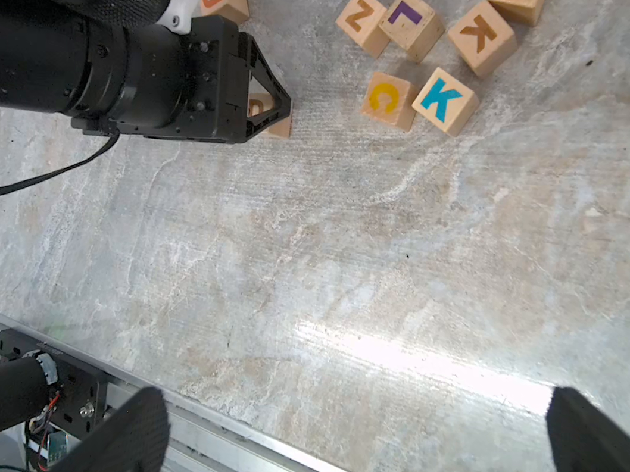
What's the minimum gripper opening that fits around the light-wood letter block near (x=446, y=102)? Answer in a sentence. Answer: It's about 3.6 cm across.
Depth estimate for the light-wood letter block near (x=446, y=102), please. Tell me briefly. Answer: Roughly 25.7 cm.
